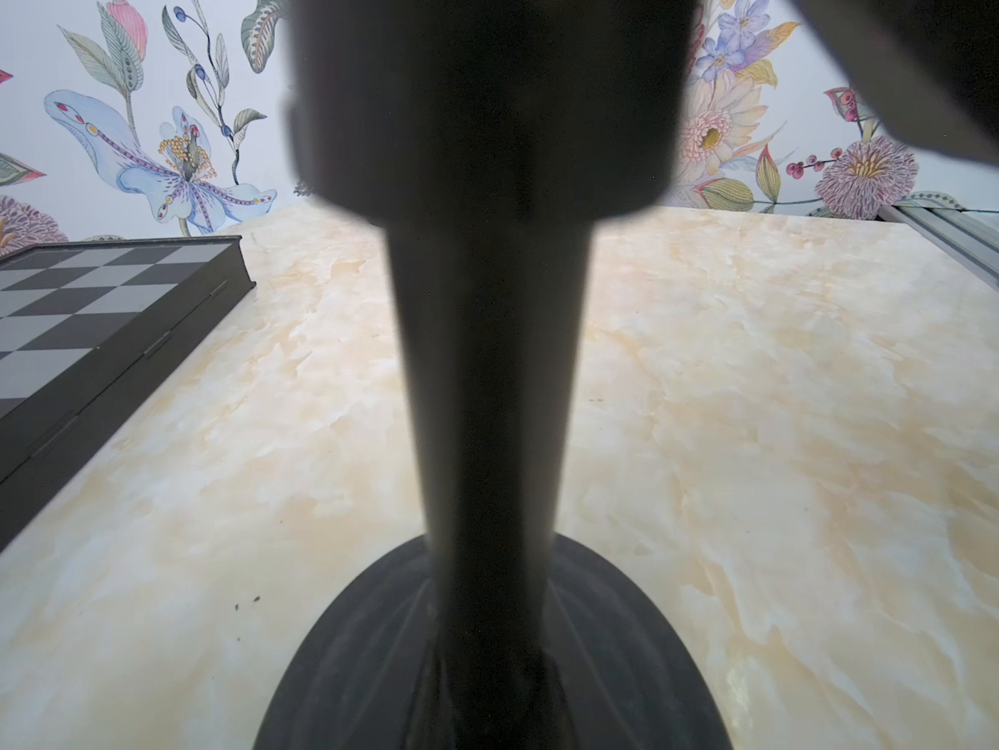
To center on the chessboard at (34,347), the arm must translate left.
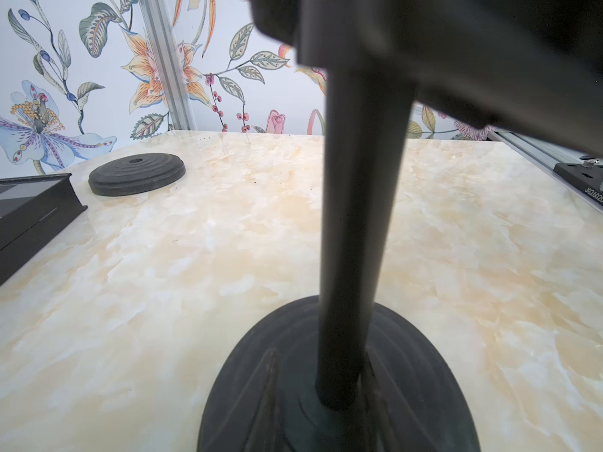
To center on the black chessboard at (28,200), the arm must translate left.
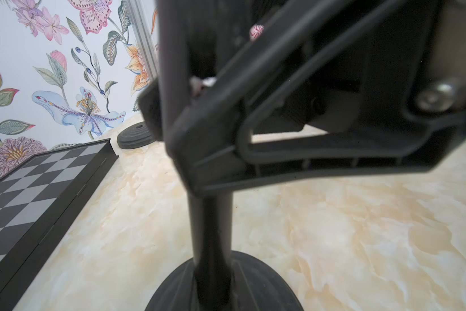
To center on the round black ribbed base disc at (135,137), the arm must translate left.
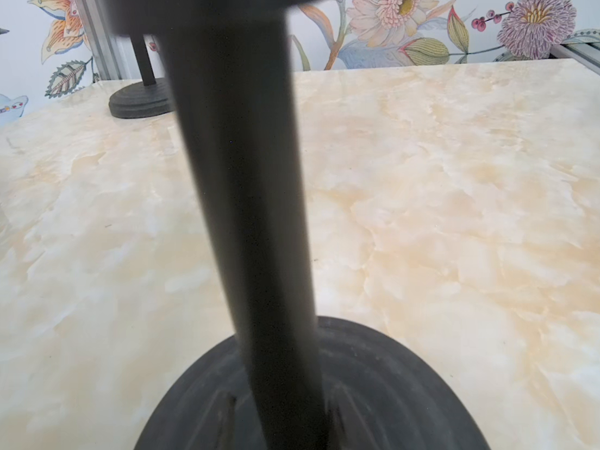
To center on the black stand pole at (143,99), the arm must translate left.
